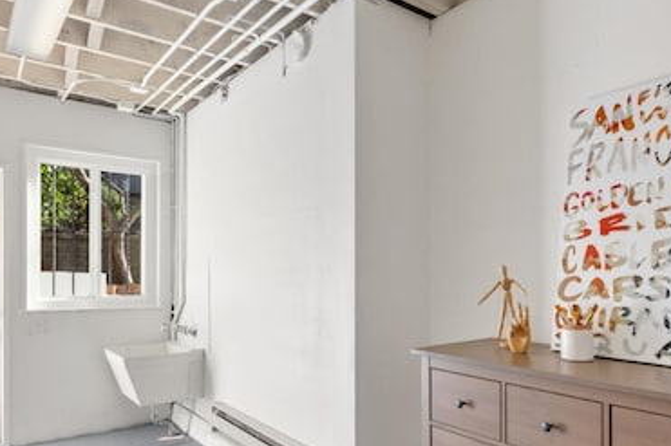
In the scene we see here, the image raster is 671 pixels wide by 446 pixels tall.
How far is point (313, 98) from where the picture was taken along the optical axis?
3.03 metres

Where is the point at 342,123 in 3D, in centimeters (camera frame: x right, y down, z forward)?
(5, -50, 275)

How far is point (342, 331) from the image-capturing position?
104 inches

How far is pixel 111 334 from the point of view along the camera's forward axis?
4579 mm

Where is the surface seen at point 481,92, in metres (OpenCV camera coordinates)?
(0.75, -0.64, 2.62)

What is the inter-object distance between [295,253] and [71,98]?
276cm

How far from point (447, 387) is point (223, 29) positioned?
2.39 meters

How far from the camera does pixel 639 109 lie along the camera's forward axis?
1900 mm

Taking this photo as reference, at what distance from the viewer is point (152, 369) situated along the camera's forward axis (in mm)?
3986

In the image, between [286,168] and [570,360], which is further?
[286,168]

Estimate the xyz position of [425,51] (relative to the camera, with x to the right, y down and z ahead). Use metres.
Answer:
(0.52, -0.94, 2.97)

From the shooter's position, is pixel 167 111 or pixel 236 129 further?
pixel 167 111

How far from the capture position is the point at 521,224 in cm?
236

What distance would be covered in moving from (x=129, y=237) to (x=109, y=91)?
128 cm

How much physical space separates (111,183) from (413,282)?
3.30m

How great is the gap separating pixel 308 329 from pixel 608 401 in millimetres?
1801

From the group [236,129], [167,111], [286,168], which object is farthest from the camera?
[167,111]

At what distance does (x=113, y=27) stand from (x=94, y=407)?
3048 millimetres

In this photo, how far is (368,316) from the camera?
2595 millimetres

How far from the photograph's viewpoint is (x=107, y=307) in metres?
4.60

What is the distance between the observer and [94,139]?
472 cm

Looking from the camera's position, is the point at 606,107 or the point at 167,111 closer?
the point at 606,107

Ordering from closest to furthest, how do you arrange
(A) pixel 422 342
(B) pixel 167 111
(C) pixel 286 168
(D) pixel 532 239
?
(D) pixel 532 239 < (A) pixel 422 342 < (C) pixel 286 168 < (B) pixel 167 111
